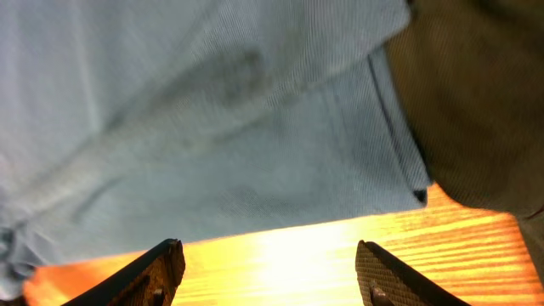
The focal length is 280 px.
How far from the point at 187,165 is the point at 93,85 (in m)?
0.092

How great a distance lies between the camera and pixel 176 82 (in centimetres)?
17.0

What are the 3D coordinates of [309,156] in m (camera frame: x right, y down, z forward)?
(0.023, 0.003, 0.155)

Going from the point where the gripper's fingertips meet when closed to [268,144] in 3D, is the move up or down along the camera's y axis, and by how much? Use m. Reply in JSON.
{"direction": "up", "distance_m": 0.039}

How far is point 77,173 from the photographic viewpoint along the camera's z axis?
260 millimetres

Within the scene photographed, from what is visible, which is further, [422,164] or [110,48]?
[110,48]

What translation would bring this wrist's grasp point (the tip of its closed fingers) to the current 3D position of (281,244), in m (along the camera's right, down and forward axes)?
(0.009, 0.030, 0.098)

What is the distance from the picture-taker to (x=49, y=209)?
1.036ft

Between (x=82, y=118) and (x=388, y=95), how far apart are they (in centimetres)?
22.6

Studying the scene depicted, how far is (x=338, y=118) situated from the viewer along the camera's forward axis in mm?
140

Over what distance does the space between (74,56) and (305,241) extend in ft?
0.683

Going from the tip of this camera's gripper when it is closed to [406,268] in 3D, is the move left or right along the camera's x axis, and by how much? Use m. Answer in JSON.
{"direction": "right", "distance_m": 0.036}

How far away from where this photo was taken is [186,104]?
6.85 inches

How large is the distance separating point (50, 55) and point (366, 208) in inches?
9.76

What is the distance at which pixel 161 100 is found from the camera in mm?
181

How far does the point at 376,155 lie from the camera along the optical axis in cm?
14.0

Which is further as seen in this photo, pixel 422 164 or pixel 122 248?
pixel 122 248

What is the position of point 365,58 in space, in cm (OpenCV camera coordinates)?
(4.3, -4.2, 12.3)

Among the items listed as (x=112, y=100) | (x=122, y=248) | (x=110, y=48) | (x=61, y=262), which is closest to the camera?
(x=110, y=48)

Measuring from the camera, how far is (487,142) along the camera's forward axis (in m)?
0.097

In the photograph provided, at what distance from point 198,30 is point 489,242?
0.610 feet

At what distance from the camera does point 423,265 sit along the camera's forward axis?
0.512 ft

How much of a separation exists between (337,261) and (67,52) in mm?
238

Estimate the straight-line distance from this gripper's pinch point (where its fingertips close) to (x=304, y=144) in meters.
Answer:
0.073

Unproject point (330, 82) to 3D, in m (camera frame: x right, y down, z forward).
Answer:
(0.029, -0.034, 0.134)

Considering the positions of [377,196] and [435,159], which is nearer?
[435,159]

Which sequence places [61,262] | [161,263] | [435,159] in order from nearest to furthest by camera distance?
[161,263] < [435,159] < [61,262]
